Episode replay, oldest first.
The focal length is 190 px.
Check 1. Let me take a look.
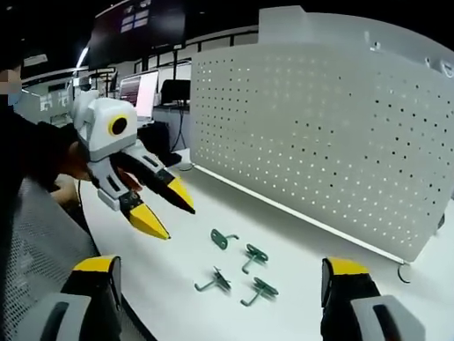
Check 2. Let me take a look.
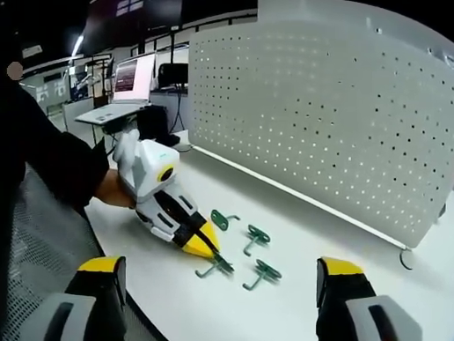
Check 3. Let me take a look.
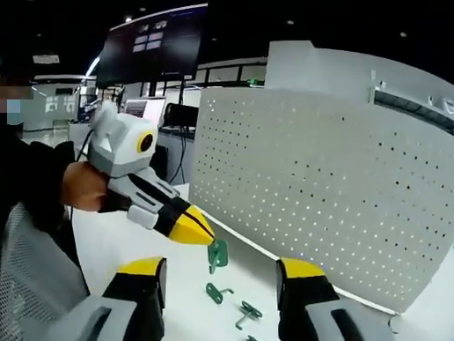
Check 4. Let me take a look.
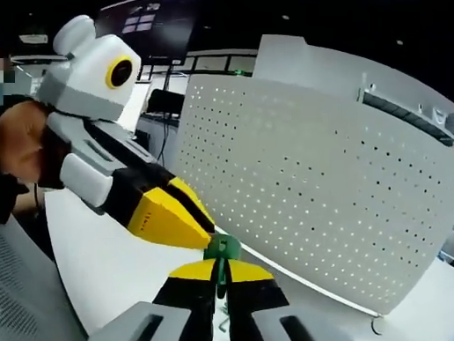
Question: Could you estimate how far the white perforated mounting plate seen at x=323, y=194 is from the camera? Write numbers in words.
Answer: Thirty centimetres

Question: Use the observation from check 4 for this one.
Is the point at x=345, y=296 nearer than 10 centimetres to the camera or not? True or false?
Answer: False

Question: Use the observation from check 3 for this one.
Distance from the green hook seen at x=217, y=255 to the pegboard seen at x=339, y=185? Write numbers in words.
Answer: Twenty-five centimetres

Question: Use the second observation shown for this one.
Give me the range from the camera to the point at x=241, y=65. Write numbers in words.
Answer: Thirty-eight centimetres

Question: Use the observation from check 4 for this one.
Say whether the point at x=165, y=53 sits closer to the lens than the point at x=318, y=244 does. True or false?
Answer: False

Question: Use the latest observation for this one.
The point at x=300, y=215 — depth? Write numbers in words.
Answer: Thirty-three centimetres

